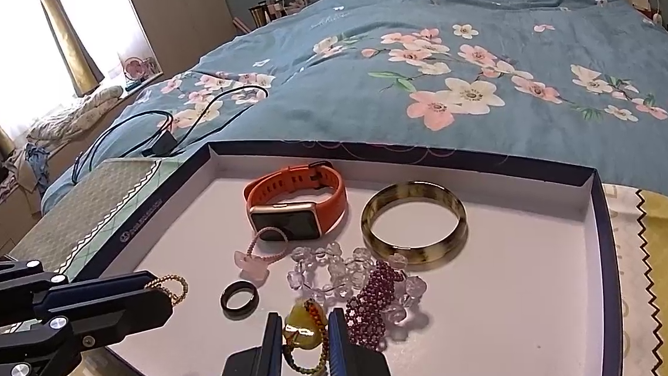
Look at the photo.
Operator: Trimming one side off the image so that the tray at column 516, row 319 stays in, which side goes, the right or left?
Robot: left
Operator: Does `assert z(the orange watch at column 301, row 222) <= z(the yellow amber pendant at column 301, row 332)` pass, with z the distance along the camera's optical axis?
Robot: no
